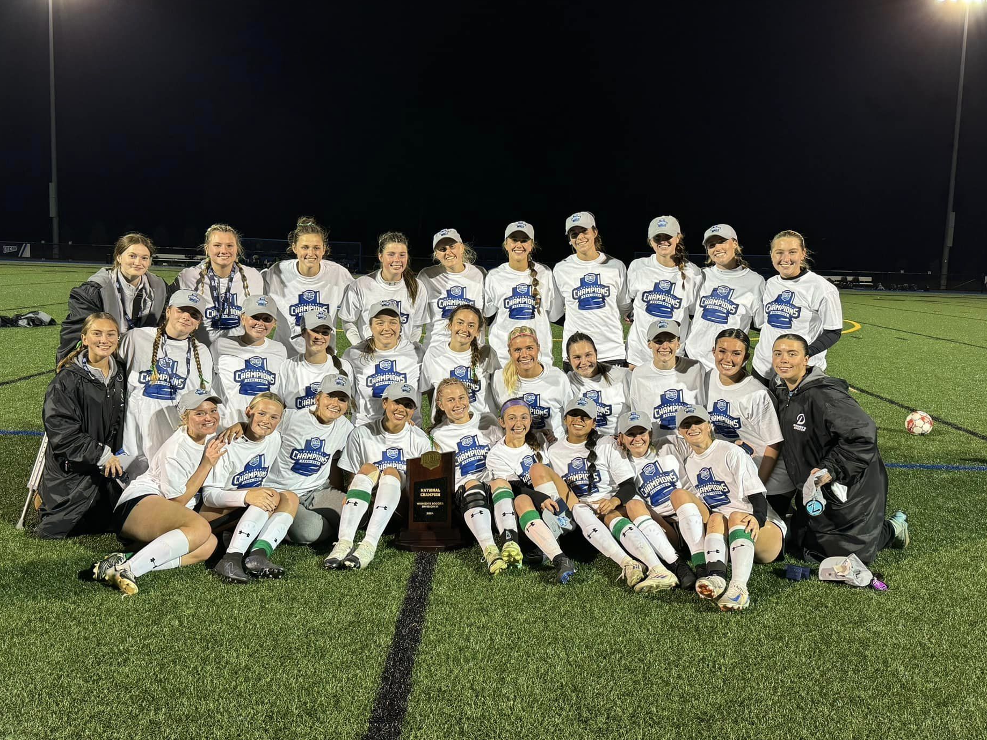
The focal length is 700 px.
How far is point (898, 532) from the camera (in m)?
4.22
